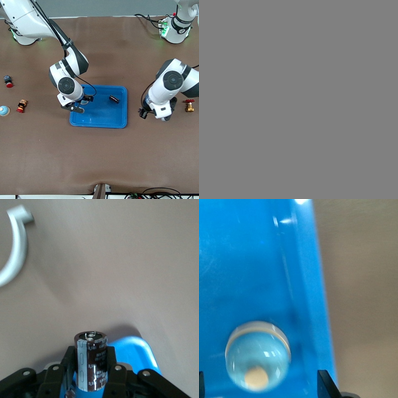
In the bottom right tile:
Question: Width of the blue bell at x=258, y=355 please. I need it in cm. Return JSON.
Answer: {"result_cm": 6.1}

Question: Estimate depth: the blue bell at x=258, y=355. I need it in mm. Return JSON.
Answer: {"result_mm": 162}

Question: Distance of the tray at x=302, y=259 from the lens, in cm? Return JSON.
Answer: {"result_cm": 14.2}

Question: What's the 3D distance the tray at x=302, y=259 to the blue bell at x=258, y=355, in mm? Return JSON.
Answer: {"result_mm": 86}

